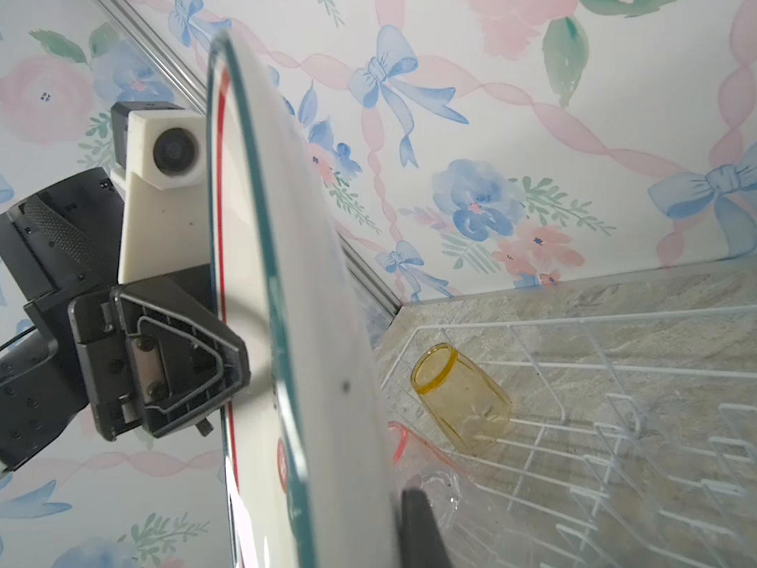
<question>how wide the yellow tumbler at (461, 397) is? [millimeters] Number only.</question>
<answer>73</answer>
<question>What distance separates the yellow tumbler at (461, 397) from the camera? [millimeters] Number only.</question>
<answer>496</answer>
